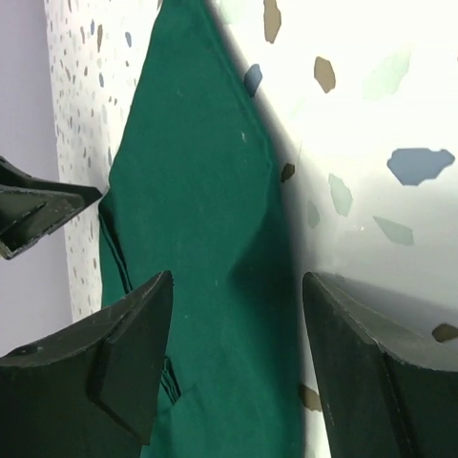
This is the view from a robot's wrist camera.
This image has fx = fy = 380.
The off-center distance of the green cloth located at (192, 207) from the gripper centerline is 2.8 cm to the left.
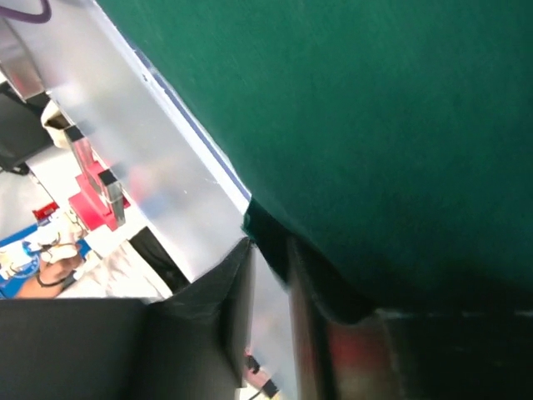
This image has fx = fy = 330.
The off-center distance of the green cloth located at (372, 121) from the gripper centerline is 3.2 cm to the right.
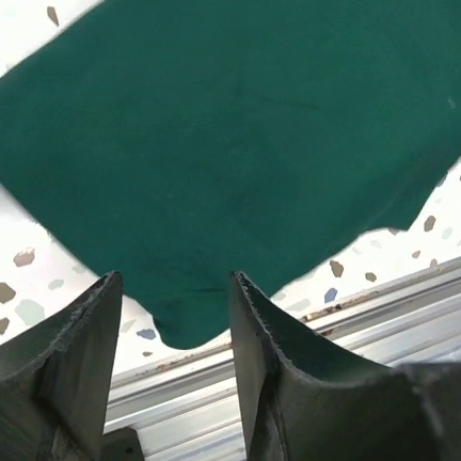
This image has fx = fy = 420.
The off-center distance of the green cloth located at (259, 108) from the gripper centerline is 5.2 cm to the right.
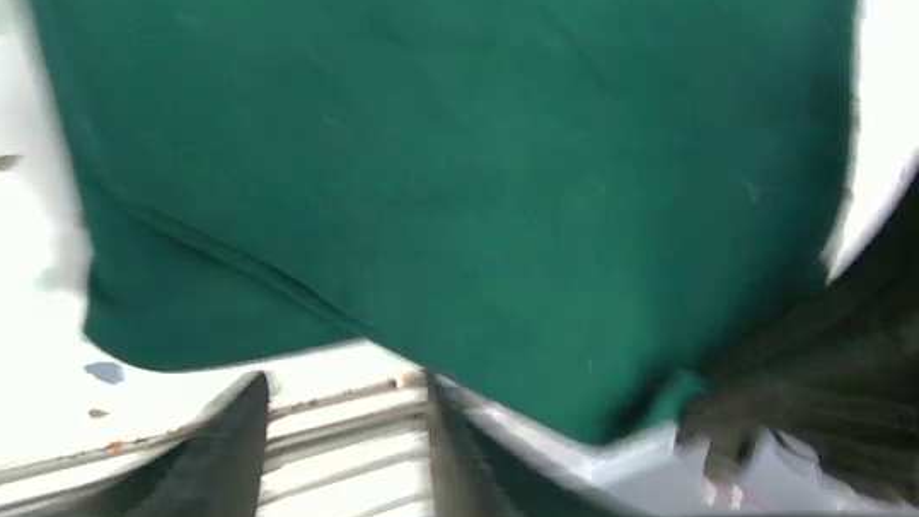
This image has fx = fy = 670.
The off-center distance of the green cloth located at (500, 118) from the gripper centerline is 4.9 cm to the right.
